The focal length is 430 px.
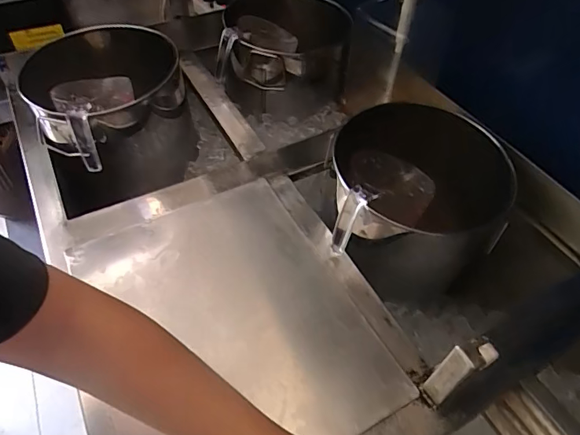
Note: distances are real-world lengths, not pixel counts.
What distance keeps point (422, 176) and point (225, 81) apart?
1.464ft

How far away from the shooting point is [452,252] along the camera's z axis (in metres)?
0.514

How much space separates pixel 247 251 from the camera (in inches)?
20.53

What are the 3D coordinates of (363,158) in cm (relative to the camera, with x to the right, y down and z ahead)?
(9.4, -7.5, 55.0)

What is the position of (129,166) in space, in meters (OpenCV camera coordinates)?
(-0.255, -0.080, 0.683)

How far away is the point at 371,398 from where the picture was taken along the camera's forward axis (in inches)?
16.25

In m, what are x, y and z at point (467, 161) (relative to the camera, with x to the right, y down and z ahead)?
(0.223, -0.070, 0.537)

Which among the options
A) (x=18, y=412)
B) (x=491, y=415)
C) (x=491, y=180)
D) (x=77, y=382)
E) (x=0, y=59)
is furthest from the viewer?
(x=18, y=412)

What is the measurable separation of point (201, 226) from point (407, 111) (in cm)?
30.2

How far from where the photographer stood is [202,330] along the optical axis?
0.461 m

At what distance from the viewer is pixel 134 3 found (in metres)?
1.022

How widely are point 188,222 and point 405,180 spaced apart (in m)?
0.284

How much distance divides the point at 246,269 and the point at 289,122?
1.007 ft

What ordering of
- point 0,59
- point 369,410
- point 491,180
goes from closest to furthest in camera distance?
point 369,410 → point 491,180 → point 0,59

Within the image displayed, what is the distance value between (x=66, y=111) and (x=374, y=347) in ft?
1.528

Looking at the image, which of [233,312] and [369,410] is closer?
[369,410]

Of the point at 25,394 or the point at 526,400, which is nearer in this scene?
the point at 526,400

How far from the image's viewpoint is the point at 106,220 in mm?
537

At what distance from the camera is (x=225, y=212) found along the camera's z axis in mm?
550

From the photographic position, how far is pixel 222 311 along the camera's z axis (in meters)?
0.476

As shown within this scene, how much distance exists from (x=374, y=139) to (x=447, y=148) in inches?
3.58

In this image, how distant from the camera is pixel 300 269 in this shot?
0.510 metres

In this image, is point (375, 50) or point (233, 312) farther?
point (375, 50)
